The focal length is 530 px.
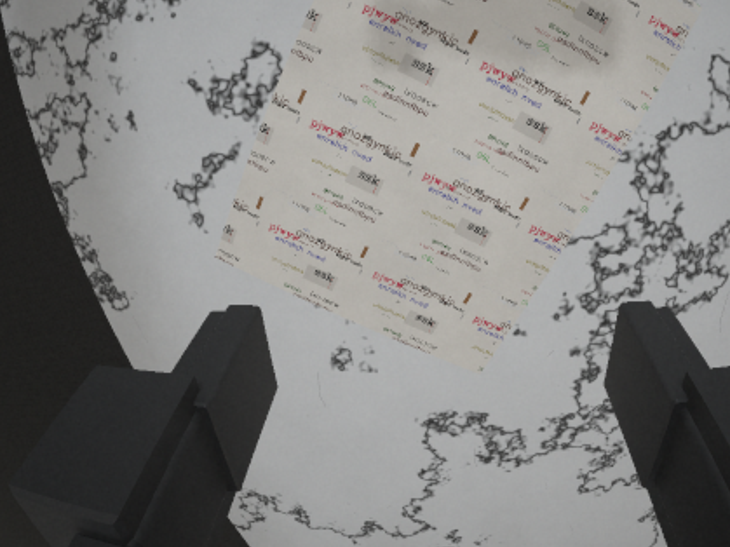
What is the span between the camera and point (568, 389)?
37.8 cm

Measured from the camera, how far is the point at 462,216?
0.33 m

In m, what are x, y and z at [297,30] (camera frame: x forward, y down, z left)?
(0.288, -0.142, 0.043)

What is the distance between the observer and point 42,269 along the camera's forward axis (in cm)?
125.7

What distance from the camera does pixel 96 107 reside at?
0.33 m

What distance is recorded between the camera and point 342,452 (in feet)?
1.44

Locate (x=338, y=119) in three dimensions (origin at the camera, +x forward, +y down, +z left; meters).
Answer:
(0.309, -0.093, 0.017)

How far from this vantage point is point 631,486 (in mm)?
424

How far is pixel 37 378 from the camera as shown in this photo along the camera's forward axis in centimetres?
146.6

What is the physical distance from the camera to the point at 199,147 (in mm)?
330

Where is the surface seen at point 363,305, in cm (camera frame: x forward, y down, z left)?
(36.6, 2.2, 0.1)

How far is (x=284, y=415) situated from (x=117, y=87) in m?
0.28

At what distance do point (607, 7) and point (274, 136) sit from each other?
218mm

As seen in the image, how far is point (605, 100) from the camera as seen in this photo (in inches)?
10.98
